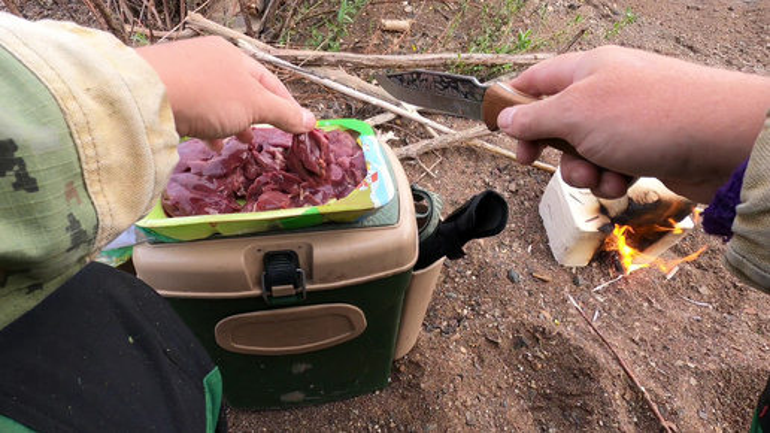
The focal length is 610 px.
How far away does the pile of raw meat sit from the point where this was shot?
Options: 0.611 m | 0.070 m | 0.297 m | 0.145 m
0.611 m
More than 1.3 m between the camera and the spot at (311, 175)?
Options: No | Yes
No
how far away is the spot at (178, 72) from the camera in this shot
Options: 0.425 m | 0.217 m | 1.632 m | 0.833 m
0.425 m
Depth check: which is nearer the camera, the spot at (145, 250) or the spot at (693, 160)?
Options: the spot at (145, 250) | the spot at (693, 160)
the spot at (693, 160)
